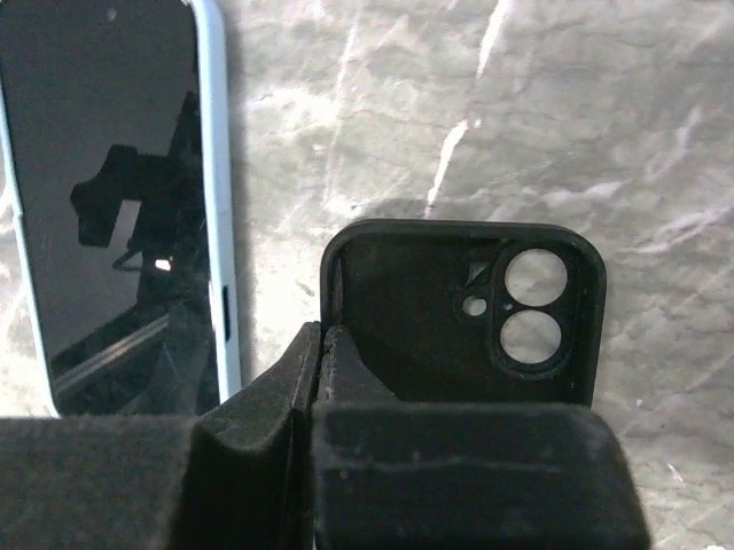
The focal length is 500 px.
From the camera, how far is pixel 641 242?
0.13 meters

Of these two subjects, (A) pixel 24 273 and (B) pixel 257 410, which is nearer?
(B) pixel 257 410

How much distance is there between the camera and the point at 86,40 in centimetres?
14.0

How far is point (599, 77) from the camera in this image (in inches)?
4.97

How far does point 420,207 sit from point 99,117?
100 millimetres

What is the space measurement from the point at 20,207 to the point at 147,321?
5.6cm

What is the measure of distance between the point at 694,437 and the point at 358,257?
109 mm

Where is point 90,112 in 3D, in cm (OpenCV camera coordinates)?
(-8.4, -4.9, 14.6)

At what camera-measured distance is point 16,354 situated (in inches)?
7.56

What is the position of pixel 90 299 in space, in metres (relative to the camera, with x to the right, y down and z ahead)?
(-0.094, 0.008, 0.164)

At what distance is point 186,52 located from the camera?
135 millimetres

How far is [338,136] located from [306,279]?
0.147 ft

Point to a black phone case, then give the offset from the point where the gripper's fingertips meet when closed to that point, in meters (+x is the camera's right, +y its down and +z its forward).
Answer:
(461, 311), offset (0.039, -0.008, -0.003)

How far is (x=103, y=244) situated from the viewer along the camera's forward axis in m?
0.16

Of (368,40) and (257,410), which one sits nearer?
(257,410)

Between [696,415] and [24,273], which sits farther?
[24,273]

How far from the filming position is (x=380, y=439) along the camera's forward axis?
0.03 metres

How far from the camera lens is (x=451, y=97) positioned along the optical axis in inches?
5.30
